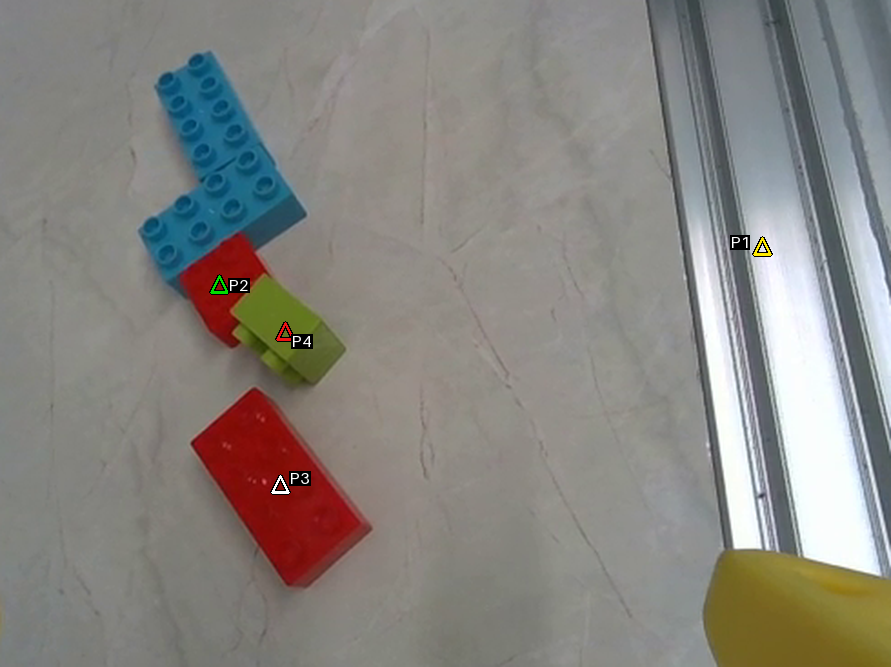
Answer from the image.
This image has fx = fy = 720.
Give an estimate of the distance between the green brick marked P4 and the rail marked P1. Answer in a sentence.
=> The rail marked P1 lies at a distance from the green brick marked P4 of about 0.169 m.
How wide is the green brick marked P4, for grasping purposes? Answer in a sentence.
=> The real width of the green brick marked P4 is roughly 0.024 m.
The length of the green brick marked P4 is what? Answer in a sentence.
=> The longest measurement of the green brick marked P4 is around 0.042 m.
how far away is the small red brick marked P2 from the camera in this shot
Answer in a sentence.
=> The picture puts the small red brick marked P2 at a depth of 0.280 m.
